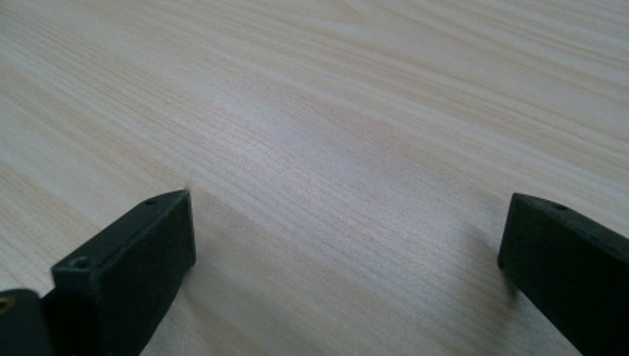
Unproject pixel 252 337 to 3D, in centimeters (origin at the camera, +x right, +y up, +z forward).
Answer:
(-1.7, -4.5, 9.1)

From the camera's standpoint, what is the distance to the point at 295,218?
10.6 cm

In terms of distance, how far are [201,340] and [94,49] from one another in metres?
0.131

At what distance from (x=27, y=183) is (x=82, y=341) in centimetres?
9.3

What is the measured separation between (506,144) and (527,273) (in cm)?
5.8

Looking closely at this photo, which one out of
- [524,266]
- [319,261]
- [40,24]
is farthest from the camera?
[40,24]

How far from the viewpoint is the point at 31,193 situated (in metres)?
0.110

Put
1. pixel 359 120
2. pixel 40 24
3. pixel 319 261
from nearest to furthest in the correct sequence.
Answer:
pixel 319 261 < pixel 359 120 < pixel 40 24

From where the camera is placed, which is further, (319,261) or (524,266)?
(319,261)

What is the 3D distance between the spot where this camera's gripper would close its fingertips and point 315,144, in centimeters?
2.1

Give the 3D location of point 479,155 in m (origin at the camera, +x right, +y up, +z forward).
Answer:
(0.060, 0.008, 0.116)

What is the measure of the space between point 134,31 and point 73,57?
2.7 centimetres

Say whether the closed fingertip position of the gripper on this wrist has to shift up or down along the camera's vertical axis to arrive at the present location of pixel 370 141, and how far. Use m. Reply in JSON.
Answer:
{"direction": "up", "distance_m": 0.020}

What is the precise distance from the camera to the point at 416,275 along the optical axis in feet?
0.321

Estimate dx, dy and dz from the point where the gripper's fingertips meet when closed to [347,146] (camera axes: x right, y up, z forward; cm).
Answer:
(0.4, 1.8, 0.5)

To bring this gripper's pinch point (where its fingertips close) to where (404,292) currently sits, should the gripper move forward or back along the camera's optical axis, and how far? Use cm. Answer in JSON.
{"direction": "back", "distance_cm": 1.7}

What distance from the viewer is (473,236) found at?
103 millimetres

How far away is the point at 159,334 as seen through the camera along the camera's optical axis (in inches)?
3.58

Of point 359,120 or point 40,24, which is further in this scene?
point 40,24

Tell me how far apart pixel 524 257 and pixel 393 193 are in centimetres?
4.2

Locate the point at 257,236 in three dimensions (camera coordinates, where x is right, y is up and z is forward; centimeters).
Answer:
(-1.8, -1.9, 10.3)

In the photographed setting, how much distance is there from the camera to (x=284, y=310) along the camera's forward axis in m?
0.094

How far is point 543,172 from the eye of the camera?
0.112m

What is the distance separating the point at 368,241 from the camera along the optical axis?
0.102 metres

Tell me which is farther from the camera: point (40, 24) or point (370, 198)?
point (40, 24)

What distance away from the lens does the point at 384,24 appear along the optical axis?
0.146 m
